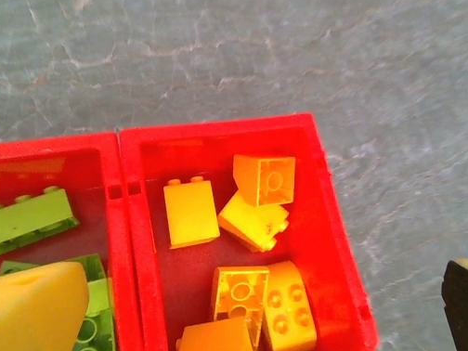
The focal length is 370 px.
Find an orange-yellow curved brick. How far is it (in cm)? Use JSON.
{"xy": [289, 325], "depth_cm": 24.1}
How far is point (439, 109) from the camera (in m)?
0.374
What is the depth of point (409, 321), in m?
0.288
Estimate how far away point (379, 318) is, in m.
0.283
